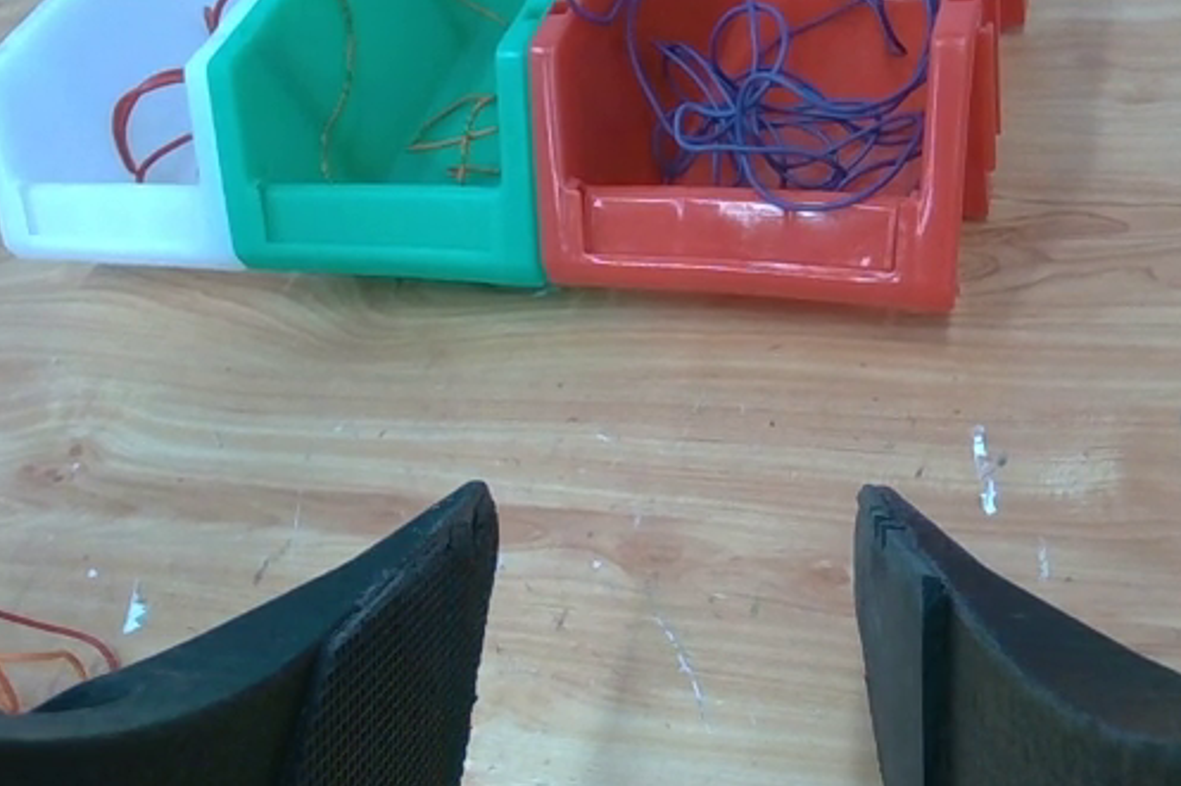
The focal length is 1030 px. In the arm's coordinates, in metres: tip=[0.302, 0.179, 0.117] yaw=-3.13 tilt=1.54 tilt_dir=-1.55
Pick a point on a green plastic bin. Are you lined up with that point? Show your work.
Green plastic bin: at (381, 207)
Spot straight below the gripper: (818, 753)
Offset right in the image ≈ -0.120 m
Offset up in the image ≈ 0.163 m
Image right, in the arm's axes = (cos(yaw), sin(yaw)) = (cos(-3.13), sin(-3.13)) = (-1.000, -0.012)
Image up, in the arm's axes = (-sin(yaw), cos(yaw)) = (0.012, -1.000)
Move = offset right × image right + offset up × image up = -0.120 × (-1.000, -0.012) + 0.163 × (0.012, -1.000) = (0.122, -0.162) m
Goal = tip + move = (0.302, 0.179) + (0.122, -0.162) = (0.424, 0.017) m
Length of the move = √(0.122² + (-0.162)²) = 0.203 m
Lined up (within 0.02 m)? 0.203 ≥ 0.02, so no
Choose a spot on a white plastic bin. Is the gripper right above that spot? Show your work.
White plastic bin: at (115, 29)
Spot straight below the gripper: (818, 753)
Offset right in the image ≈ -0.260 m
Offset up in the image ≈ 0.290 m
Image right, in the arm's axes = (cos(yaw), sin(yaw)) = (cos(-3.13), sin(-3.13)) = (-1.000, -0.012)
Image up, in the arm's axes = (-sin(yaw), cos(yaw)) = (0.012, -1.000)
Move = offset right × image right + offset up × image up = -0.260 × (-1.000, -0.012) + 0.290 × (0.012, -1.000) = (0.263, -0.287) m
Goal = tip + move = (0.302, 0.179) + (0.263, -0.287) = (0.565, -0.108) m
Length of the move = √(0.263² + (-0.287)²) = 0.389 m
Lined up (within 0.02 m)? 0.389 ≥ 0.02, so no
